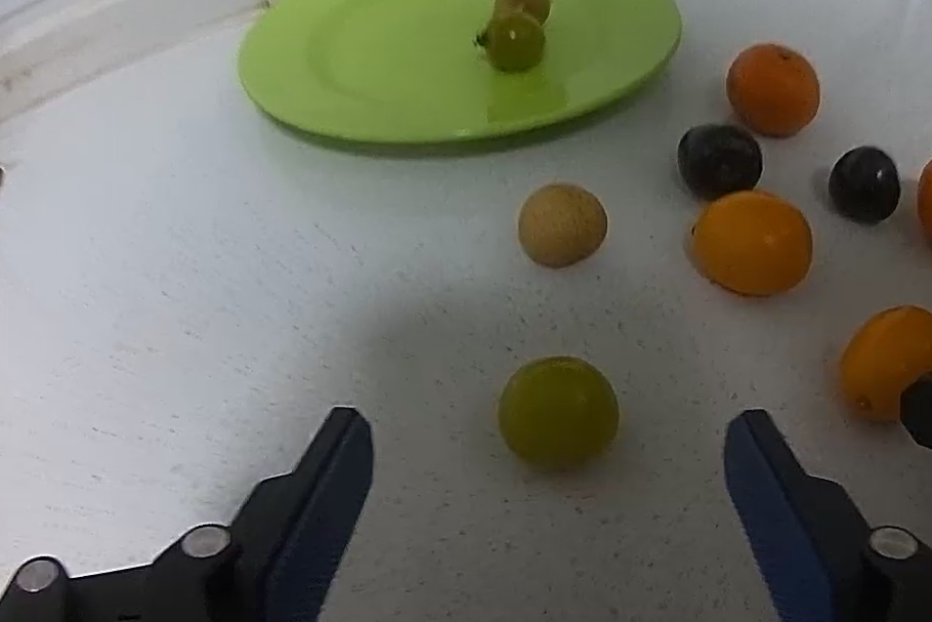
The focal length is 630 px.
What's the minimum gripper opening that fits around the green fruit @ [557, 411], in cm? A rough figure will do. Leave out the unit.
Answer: 3
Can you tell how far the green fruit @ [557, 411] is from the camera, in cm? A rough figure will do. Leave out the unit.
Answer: 14
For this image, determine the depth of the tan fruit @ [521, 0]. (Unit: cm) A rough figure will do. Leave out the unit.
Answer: 28
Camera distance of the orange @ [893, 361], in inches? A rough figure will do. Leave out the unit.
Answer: 6
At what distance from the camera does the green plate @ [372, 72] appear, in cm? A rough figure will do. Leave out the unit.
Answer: 28
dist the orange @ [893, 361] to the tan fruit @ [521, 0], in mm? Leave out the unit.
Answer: 228
